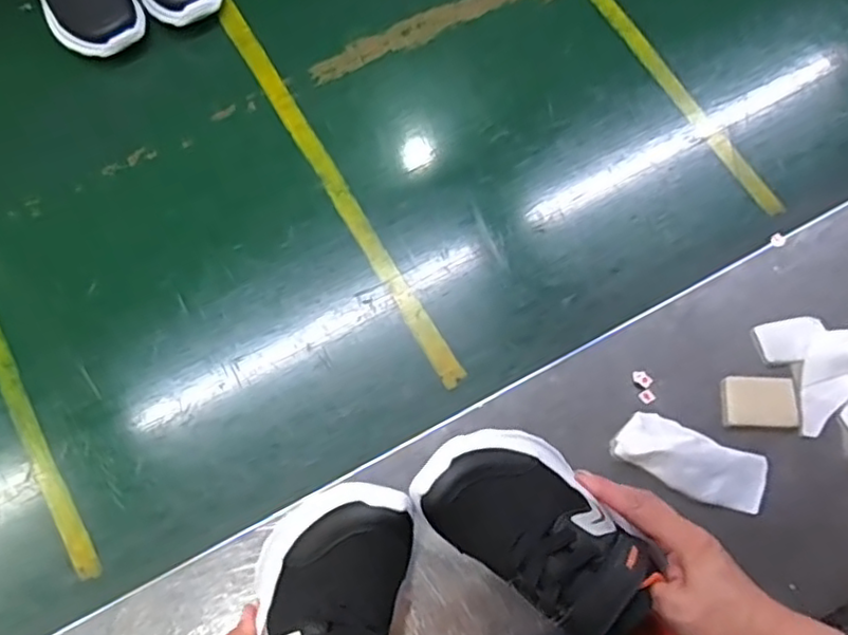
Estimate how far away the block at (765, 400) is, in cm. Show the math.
Opposite edges: (721, 404), (798, 404)
True size: about 6.3 cm
Size in the image = 798 - 721 = 77 px
Focal length: about 680 px
Distance = focal length * true size / size in the image = 680 * 6.3 / 77 = 55.6 cm
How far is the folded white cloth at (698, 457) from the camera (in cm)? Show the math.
Opposite edges: (617, 433), (764, 494)
True size: about 12.7 cm
Size in the image = sqrt((764 - 617)^2 + (494 - 433)^2) = 159 px
Distance = focal length * true size / size in the image = 680 * 12.7 / 159 = 54.3 cm
